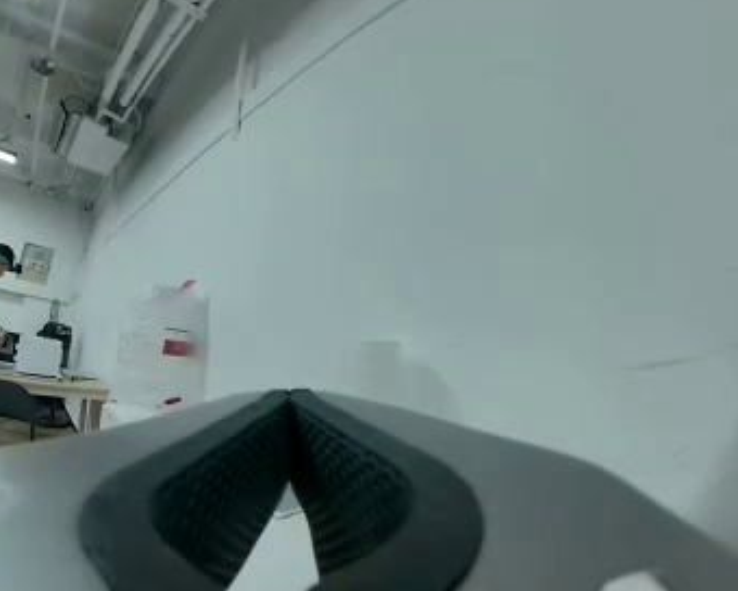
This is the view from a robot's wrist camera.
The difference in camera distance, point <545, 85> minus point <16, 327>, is -2.600 m.
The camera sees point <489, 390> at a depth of 0.612 m.
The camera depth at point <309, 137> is 1.007 m.
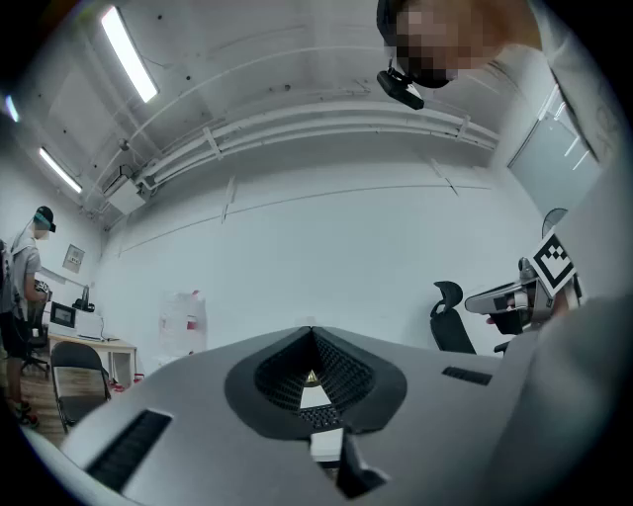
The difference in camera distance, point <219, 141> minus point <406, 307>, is 0.373 m.
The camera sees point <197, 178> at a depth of 1.867 m.
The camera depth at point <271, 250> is 1.164 m.
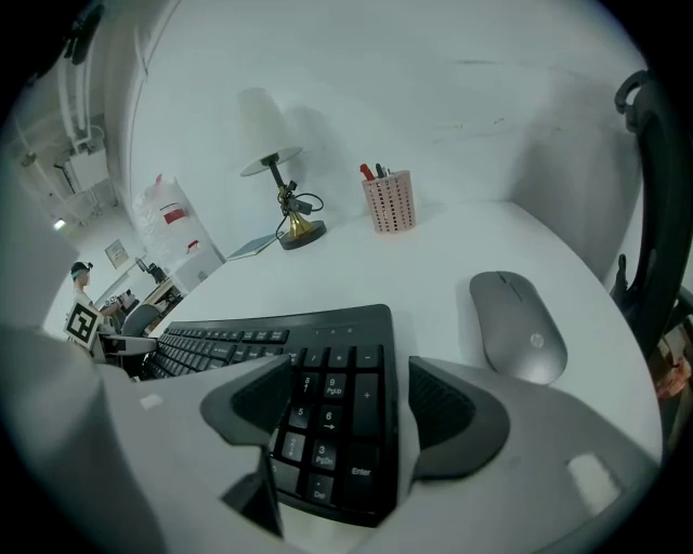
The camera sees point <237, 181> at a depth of 0.499 m.
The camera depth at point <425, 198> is 0.347 m.
